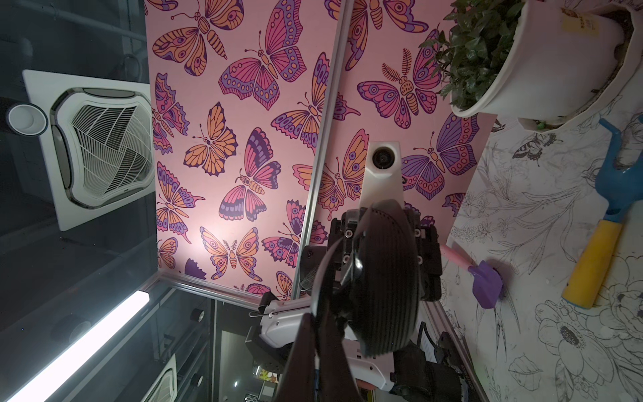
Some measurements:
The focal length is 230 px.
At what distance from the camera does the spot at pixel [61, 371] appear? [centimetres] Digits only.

55.1

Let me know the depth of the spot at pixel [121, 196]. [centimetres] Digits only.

198.8

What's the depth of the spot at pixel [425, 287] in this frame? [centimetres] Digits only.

18.8

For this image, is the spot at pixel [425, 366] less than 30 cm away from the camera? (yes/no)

no

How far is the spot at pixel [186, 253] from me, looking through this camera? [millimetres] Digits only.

863

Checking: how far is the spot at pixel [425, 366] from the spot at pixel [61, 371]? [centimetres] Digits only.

85.4

